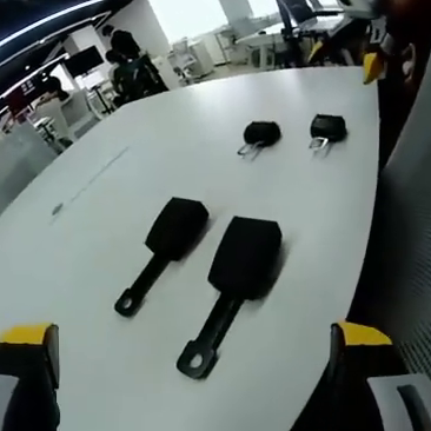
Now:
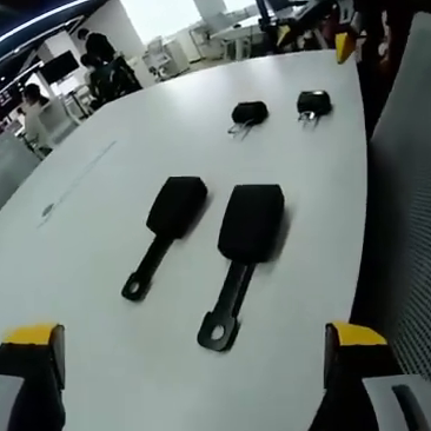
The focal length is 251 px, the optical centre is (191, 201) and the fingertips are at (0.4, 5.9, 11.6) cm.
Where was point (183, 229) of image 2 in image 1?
[180, 251]
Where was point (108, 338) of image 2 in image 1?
[98, 348]
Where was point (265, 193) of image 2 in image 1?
[261, 230]
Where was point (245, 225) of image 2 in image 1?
[237, 260]
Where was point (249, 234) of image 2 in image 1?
[240, 268]
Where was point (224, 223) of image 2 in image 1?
[216, 256]
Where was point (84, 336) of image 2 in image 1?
[76, 341]
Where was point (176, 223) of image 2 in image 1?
[173, 246]
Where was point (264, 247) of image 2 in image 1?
[255, 282]
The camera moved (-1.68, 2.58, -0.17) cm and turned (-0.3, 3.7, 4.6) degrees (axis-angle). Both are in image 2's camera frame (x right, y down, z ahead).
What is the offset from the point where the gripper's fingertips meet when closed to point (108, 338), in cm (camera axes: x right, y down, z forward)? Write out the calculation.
Same point in image 1: (98, 348)
Lens distortion: too large to triangulate
Estimated depth: about 22.9 cm
Right of the camera: about -8.8 cm
Down from the camera: about 14.7 cm
Offset = (right, down, depth) - fingertips = (-8.8, 14.7, 22.9) - (0.4, 5.9, 11.6) = (-9.2, 8.8, 11.3) cm
Between the fingers? no
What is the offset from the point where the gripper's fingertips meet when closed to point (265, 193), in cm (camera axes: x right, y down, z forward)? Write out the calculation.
Same point in image 1: (261, 230)
Lens distortion: small
With the camera's turn undone = (261, 230) rotated by (0.3, -3.7, -4.6) degrees = (246, 223)
Shift in y = 223 - 193 = 30 px
Pixels from centre = 223 - 201 = 22 px
Depth = (focal length * move down - pixels from centre * move ahead) / shift = (251 * 2.58 - 22 * (-0.17)) / 30 = (647.58 - (-3.74)) / 30 = 651.32 / 30 = 21.7 cm
Right of the camera: about 6.6 cm
Down from the camera: about -0.7 cm
Offset = (right, down, depth) - fingertips = (6.6, -0.7, 21.7) - (0.4, 5.9, 11.6) = (6.2, -6.6, 10.1) cm
Between the fingers? no
